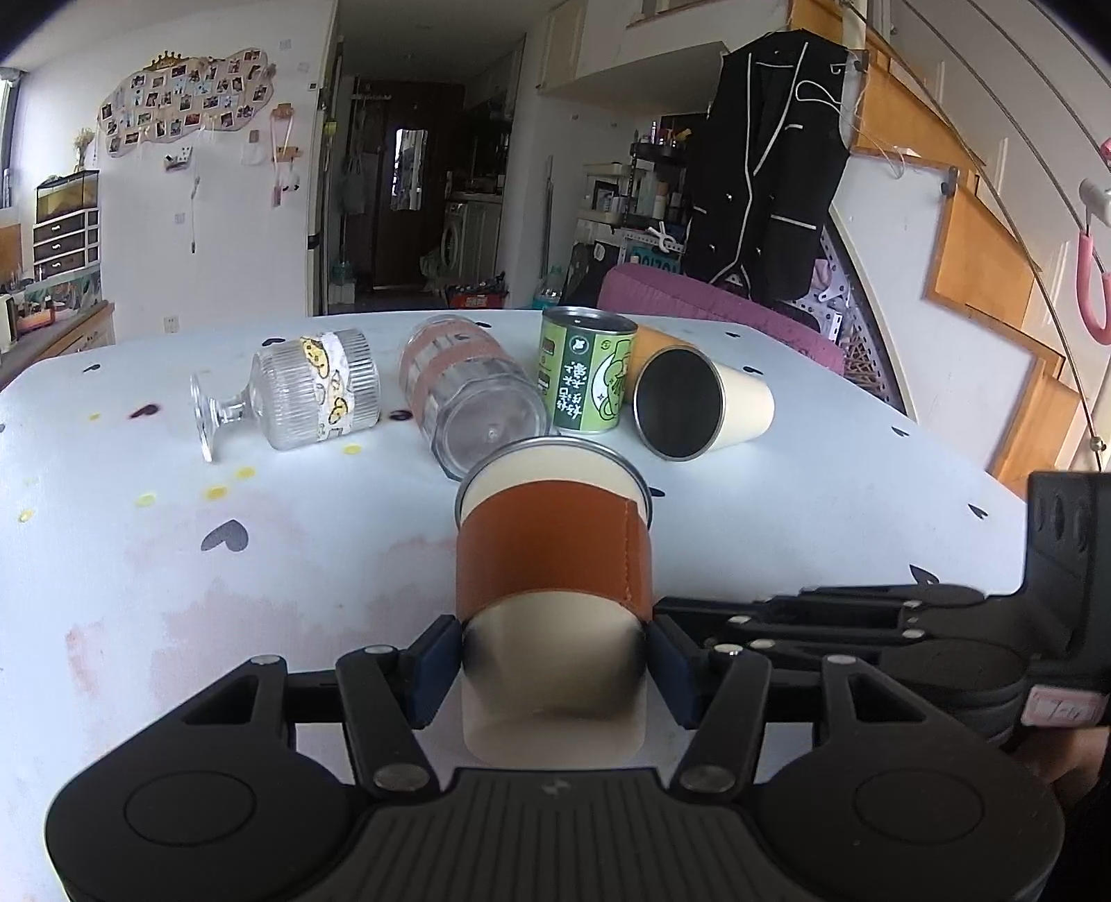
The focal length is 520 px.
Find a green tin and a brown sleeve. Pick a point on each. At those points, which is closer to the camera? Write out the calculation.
Green tin: pixel (584, 345), depth ~ 35.1 cm
Brown sleeve: pixel (553, 533), depth ~ 14.0 cm
Comparison: 14.0 < 35.1
Answer: brown sleeve
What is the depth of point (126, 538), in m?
0.218
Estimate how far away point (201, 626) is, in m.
0.186
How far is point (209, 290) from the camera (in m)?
1.897
